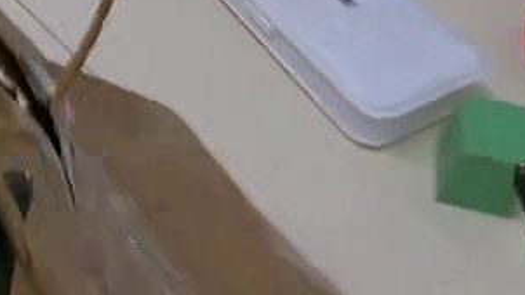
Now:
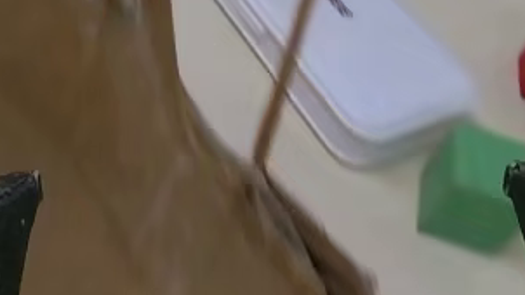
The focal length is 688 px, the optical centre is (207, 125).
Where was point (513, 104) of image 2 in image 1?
[522, 72]
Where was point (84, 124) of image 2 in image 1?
moved
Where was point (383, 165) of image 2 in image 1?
[398, 142]
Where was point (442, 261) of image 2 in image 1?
[462, 226]
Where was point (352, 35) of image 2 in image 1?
[358, 25]
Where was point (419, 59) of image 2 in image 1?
[423, 39]
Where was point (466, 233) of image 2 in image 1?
[483, 197]
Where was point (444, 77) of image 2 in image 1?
[448, 53]
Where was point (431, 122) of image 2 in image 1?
[440, 97]
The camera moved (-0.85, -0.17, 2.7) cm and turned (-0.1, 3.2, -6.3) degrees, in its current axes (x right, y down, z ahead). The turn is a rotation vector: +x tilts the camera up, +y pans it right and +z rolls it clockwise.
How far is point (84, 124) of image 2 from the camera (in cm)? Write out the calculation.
Match in image 1: it moved, so can't triangulate
Depth ~ 20.5 cm
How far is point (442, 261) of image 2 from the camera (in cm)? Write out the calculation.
Match in image 1: (462, 226)
Lens distortion: small
Without the rotation = (462, 226) rotated by (0.1, -3.2, 6.3) degrees = (407, 248)
Shift in x = 407 - 442 = -35 px
Pixels from centre = 407 - 207 = 200 px
Depth = (focal length * move right - pixels from centre * move ahead) / shift = (688 * (-0.85) - 200 * 2.7) / (-35) = (-584.8 - 540) / (-35) = -1124.8 / (-35) = 32.1 cm
